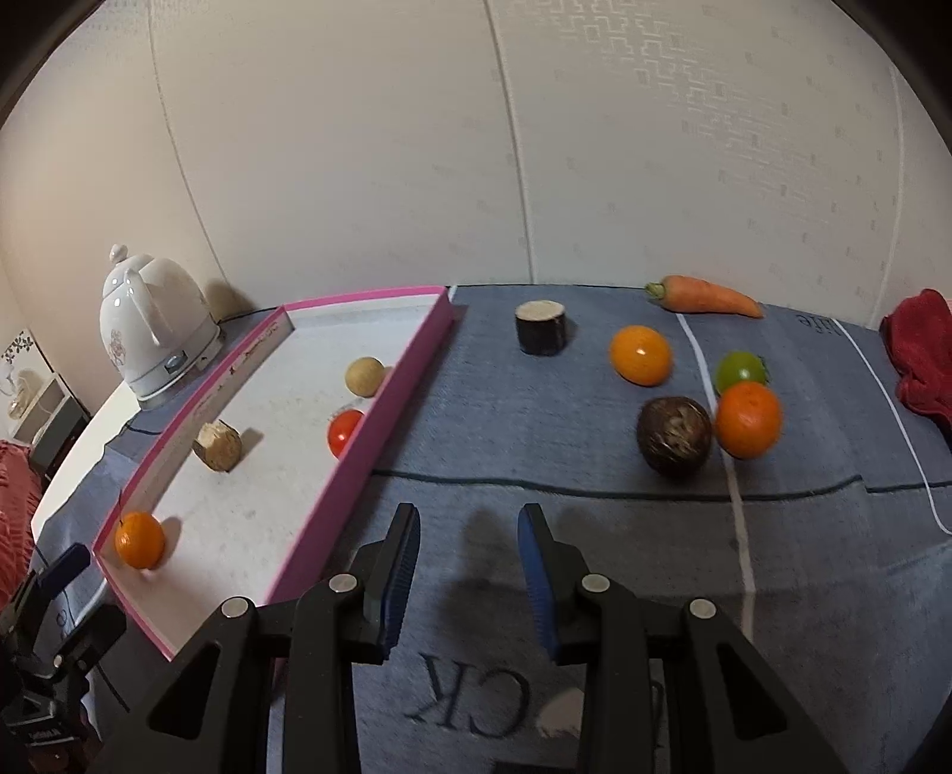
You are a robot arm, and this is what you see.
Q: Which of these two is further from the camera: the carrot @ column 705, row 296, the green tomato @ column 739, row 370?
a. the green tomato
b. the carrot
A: b. the carrot
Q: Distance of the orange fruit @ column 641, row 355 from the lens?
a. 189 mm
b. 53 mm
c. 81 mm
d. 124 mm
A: a. 189 mm
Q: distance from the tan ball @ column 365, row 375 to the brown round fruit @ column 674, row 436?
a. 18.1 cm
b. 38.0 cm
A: a. 18.1 cm
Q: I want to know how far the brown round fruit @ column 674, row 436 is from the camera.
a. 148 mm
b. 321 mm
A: a. 148 mm
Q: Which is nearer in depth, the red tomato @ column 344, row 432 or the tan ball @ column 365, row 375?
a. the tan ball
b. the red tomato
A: b. the red tomato
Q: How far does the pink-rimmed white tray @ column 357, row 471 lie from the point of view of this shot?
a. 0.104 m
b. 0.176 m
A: b. 0.176 m
